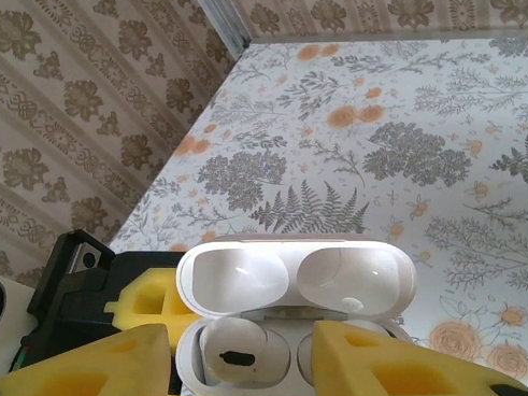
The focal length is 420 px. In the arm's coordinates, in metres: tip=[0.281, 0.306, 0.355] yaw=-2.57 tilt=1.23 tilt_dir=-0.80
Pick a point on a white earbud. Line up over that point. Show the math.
White earbud: pixel (243, 353)
Where the gripper would land: (256, 353)
Error right in the picture: about -0.003 m
Error up in the picture: about 0.001 m
Picture right, in the arm's axes = (cos(yaw), sin(yaw)) = (cos(-2.57), sin(-2.57)) = (-0.841, -0.541)
Picture up, in the arm's axes = (-sin(yaw), cos(yaw)) = (0.541, -0.841)
Move = error right * picture right + error up * picture up = -0.003 * (-0.841, -0.541) + 0.001 * (0.541, -0.841) = (0.003, 0.001) m
New position = tip + move = (0.281, 0.306) + (0.003, 0.001) = (0.284, 0.307) m
Distance to move = sqrt(0.003^2 + 0.001^2) = 0.003 m
Lined up before moving (within 0.02 m)? 0.003 < 0.02, so yes
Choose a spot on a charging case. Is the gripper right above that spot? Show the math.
Charging case: pixel (283, 283)
Where the gripper would land: (256, 353)
Error right in the picture: about 0.010 m
Error up in the picture: about 0.015 m
Picture right, in the arm's axes = (cos(yaw), sin(yaw)) = (cos(-2.57), sin(-2.57)) = (-0.841, -0.541)
Picture up, in the arm's axes = (-sin(yaw), cos(yaw)) = (0.541, -0.841)
Move = error right * picture right + error up * picture up = 0.010 * (-0.841, -0.541) + 0.015 * (0.541, -0.841) = (0.000, -0.018) m
New position = tip + move = (0.281, 0.306) + (0.000, -0.018) = (0.281, 0.288) m
Distance to move = sqrt(0.000^2 + (-0.018)^2) = 0.018 m
Lined up (within 0.02 m)? 0.018 < 0.02, so yes
